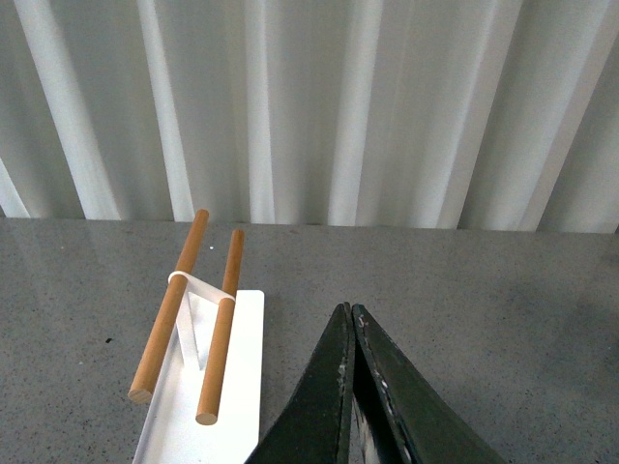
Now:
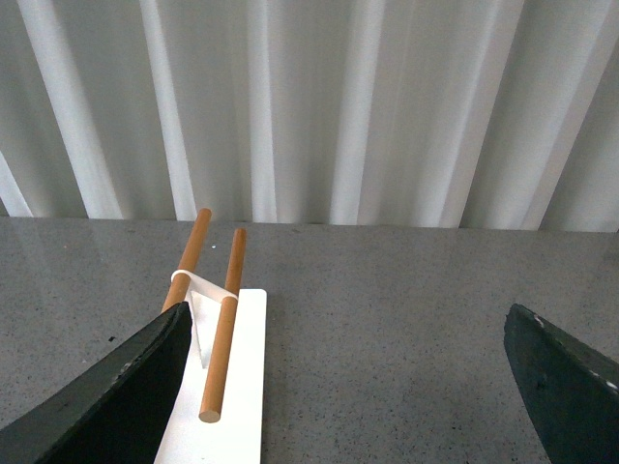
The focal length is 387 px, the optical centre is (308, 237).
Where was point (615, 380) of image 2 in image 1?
on the gripper
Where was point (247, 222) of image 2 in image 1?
[244, 223]
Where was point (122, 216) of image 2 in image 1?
[119, 216]
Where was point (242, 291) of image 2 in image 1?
[239, 292]
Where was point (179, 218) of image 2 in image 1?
[177, 219]
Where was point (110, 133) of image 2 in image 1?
[108, 134]
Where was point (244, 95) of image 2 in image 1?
[241, 95]
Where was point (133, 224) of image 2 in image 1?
[131, 225]
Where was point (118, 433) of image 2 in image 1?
on the gripper
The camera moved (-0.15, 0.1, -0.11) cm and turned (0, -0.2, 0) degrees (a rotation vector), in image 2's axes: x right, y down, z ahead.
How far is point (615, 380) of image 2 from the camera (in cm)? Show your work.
In image 1: it moves with the camera, so can't triangulate
Depth: about 7.1 cm
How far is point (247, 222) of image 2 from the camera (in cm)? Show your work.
In image 1: (244, 223)
Lens distortion: small
Corrected for the turn = (244, 223) rotated by (0, 0.2, 0) degrees = (245, 223)
Shift in x = 245 - 247 = -2 px, too small to triangulate
Depth: about 70.2 cm
